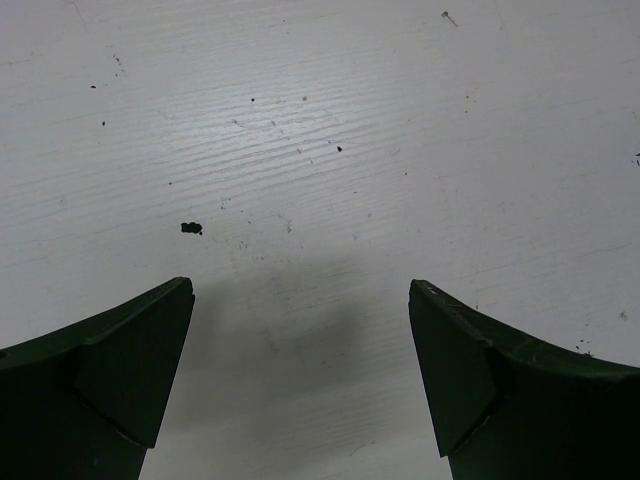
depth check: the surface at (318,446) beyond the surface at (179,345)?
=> Yes.
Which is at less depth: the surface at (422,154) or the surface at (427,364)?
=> surface at (427,364)
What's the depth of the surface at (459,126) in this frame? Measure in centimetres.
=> 21.2
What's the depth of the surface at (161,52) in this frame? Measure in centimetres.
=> 19.1
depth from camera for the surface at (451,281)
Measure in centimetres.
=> 21.7
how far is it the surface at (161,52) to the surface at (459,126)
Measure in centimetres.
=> 15.8
